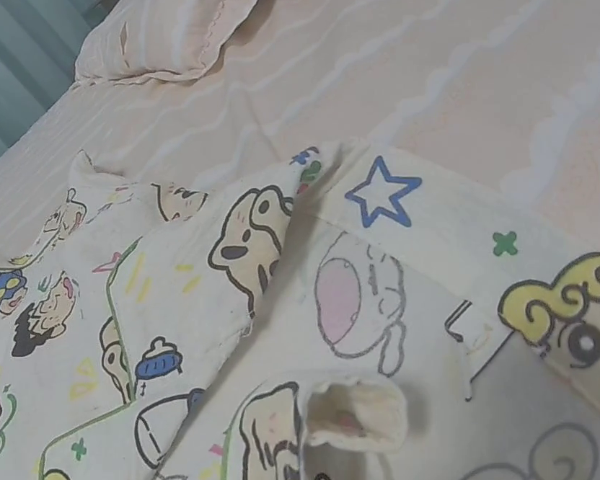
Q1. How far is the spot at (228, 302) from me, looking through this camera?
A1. 130 millimetres.

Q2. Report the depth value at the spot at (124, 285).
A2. 145 millimetres.

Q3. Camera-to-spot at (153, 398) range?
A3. 114 millimetres.

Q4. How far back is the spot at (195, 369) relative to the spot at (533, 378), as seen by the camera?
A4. 34 millimetres.

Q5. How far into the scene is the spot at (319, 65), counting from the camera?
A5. 295 millimetres.

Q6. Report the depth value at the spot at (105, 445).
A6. 104 millimetres.

